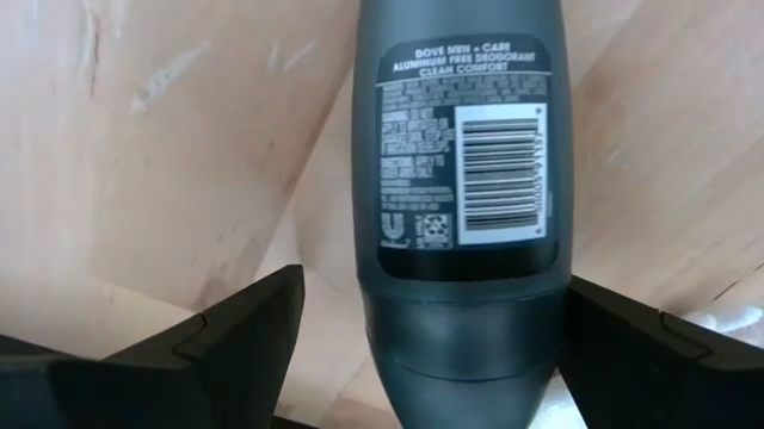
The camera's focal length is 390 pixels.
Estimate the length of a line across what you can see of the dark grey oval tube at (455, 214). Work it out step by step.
True span ≈ 4.1 cm
Endpoints: (355, 214), (572, 214)
Span in the image = 572 − 355 = 217 px
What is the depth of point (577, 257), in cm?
11.0
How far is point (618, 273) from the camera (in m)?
0.113
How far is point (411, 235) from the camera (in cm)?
6.7
